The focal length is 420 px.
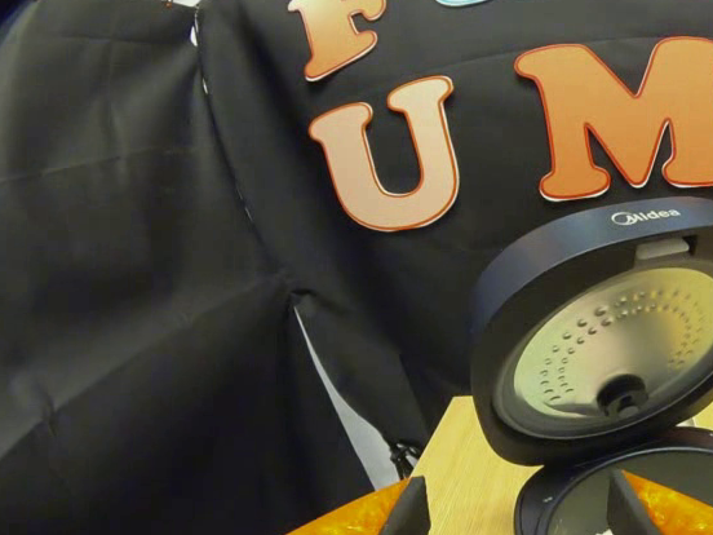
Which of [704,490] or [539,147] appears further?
[539,147]

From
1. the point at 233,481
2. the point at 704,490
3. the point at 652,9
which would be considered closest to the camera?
the point at 704,490

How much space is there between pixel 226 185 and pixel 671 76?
0.97 meters

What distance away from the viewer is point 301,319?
1.09 m

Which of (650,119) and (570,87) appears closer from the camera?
(650,119)

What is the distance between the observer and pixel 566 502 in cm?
26.0

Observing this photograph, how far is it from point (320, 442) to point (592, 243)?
3.374ft

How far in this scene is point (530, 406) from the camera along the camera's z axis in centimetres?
27.3

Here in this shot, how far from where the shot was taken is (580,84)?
21.43 inches

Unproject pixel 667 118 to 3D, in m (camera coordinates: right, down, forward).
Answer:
(0.451, -0.290, 0.471)

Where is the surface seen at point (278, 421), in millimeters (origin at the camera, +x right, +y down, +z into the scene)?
(-211, 400, 920)

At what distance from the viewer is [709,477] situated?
0.21 m

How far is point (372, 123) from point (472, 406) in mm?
680

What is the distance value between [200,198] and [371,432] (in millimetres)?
850

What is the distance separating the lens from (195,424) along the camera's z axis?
72.0 cm

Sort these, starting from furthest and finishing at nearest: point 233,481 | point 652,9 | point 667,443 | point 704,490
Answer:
point 233,481, point 652,9, point 667,443, point 704,490

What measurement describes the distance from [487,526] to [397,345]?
2.063ft

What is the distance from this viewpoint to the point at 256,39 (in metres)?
0.93

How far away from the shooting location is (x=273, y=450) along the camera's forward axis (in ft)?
2.85

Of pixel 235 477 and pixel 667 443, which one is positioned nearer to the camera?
pixel 667 443

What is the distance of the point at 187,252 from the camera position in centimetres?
84.5

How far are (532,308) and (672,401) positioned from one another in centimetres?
20.3

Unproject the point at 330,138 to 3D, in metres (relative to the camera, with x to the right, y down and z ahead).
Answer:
(-0.075, -0.314, 0.869)
